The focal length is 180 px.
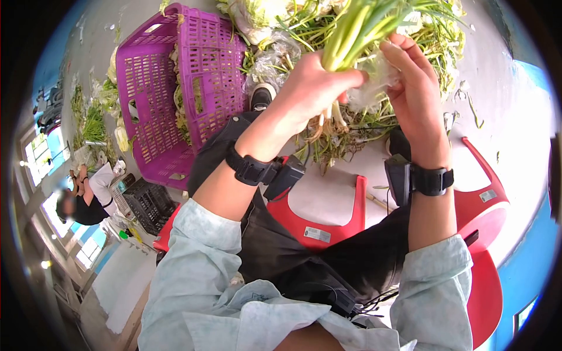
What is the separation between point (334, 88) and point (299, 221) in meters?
0.411

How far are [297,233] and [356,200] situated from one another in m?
0.318

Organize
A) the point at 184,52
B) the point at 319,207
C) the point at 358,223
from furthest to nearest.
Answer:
1. the point at 319,207
2. the point at 358,223
3. the point at 184,52

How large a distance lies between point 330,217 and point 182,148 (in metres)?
0.897

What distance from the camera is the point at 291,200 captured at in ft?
3.231

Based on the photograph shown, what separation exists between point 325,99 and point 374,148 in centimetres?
64.1

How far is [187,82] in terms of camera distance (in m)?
0.363

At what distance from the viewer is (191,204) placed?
0.233 m

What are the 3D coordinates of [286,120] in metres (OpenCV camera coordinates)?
(-0.002, -0.064, 0.190)

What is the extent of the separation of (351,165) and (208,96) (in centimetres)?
65.8

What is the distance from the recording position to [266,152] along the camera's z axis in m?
0.218

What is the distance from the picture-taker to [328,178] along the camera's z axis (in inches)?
33.83

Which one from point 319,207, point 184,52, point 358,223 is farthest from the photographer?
point 319,207

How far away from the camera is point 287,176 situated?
0.791ft

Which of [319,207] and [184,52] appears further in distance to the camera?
[319,207]

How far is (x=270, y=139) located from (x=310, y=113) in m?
0.055

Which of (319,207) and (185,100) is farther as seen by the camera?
(319,207)

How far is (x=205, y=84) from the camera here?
442mm

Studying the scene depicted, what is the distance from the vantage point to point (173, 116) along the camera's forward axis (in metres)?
0.747

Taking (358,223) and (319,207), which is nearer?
(358,223)

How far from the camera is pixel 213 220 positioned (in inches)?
9.09

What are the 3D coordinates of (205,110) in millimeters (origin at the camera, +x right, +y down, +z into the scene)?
(-243, -204, 467)

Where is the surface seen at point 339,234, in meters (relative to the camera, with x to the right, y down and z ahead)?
(0.152, 0.166, 0.507)
